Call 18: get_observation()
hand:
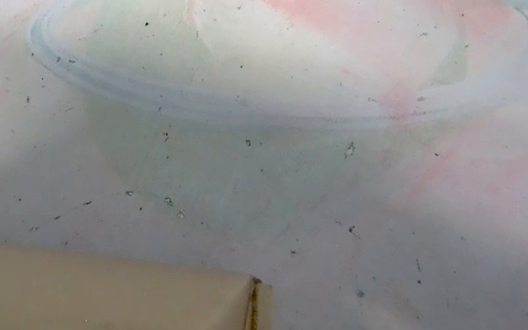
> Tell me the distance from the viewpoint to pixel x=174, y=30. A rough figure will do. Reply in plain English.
The camera is 26 centimeters from pixel x=174, y=30.
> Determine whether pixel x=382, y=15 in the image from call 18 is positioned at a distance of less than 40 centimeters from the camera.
Yes.
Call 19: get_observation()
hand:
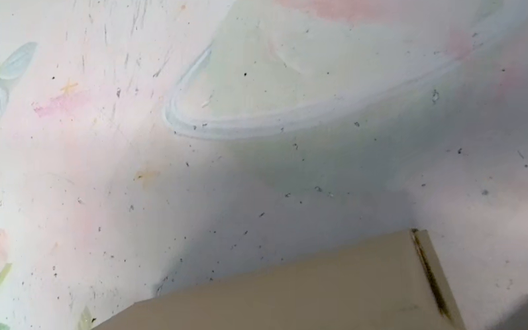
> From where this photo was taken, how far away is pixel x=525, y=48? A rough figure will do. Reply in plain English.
About 31 centimeters.
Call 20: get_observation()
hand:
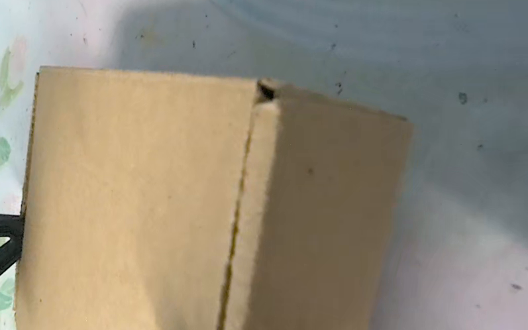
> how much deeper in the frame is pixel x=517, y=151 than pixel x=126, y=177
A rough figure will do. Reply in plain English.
3 centimeters behind.
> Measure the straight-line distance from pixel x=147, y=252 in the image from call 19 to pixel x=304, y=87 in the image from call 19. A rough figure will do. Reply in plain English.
My estimate is 17 centimeters.
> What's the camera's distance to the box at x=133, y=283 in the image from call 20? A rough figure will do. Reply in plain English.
12 centimeters from the camera.
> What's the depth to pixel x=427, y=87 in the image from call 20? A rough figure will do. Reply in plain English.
I'd say 17 centimeters.
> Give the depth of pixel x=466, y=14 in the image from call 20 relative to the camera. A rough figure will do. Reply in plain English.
Looks like 17 centimeters.
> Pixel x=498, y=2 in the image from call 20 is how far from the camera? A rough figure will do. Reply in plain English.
Around 16 centimeters.
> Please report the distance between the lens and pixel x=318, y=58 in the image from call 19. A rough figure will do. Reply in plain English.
Maybe 35 centimeters.
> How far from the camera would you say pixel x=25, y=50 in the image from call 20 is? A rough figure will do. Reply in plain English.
It's about 36 centimeters away.
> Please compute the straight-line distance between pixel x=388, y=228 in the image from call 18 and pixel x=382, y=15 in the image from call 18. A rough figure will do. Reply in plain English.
Around 11 centimeters.
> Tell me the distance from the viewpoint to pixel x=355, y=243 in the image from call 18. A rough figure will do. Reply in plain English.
Roughly 21 centimeters.
